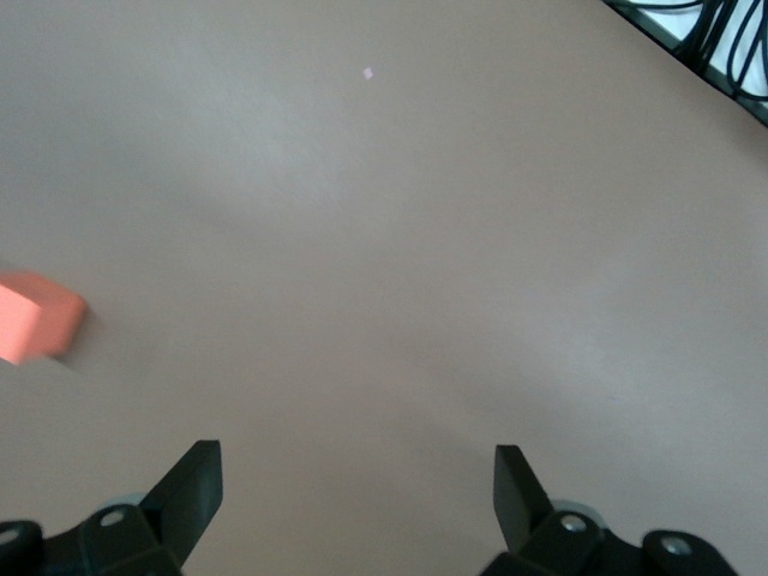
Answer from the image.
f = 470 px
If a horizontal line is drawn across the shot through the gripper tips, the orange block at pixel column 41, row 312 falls above it.
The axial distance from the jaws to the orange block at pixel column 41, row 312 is 0.254 metres.
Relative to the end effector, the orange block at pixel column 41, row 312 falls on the left.
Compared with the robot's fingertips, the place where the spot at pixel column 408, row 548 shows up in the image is lower.
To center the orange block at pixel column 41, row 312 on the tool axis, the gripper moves 0.303 metres left and 0.022 metres up.
